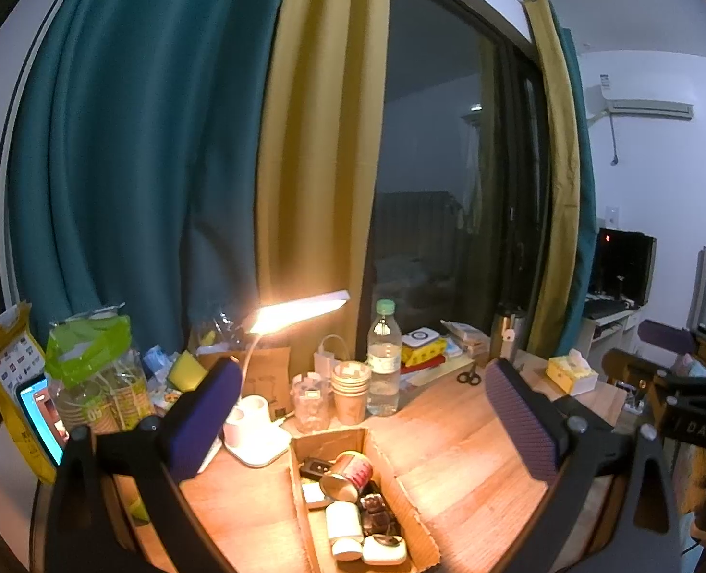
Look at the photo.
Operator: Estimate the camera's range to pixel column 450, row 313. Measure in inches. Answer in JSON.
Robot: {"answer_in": 43.3}
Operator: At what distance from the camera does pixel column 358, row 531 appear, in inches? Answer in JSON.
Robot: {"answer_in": 10.2}
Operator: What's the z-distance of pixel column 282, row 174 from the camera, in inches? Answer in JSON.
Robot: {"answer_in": 20.8}
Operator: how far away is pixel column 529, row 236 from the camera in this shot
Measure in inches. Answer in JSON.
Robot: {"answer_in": 45.7}
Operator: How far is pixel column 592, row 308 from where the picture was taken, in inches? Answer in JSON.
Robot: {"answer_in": 42.5}
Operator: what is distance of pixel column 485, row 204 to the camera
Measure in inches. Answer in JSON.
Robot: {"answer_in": 49.5}
